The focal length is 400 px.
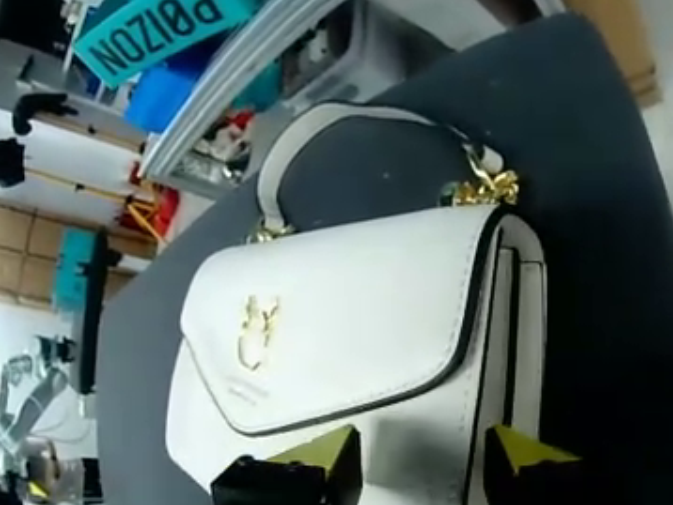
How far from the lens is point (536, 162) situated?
0.485ft

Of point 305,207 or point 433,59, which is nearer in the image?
point 305,207

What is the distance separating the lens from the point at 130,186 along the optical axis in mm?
3507

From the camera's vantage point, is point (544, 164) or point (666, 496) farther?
point (544, 164)

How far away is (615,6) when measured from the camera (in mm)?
482

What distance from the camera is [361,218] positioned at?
22.1cm

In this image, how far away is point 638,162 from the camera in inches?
4.50

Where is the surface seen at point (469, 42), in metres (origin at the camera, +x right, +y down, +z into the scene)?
(0.326, -0.577, 0.924)

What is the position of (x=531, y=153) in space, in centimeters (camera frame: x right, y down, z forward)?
(8.1, -4.4, 15.1)

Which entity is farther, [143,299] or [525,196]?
[143,299]

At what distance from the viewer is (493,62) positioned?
0.587 feet

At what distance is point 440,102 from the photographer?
0.651 ft

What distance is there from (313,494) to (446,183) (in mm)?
150

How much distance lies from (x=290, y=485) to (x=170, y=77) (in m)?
0.798

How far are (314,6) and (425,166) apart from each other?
499 millimetres

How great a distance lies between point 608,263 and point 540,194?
4.1 cm

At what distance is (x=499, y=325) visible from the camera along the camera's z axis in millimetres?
113
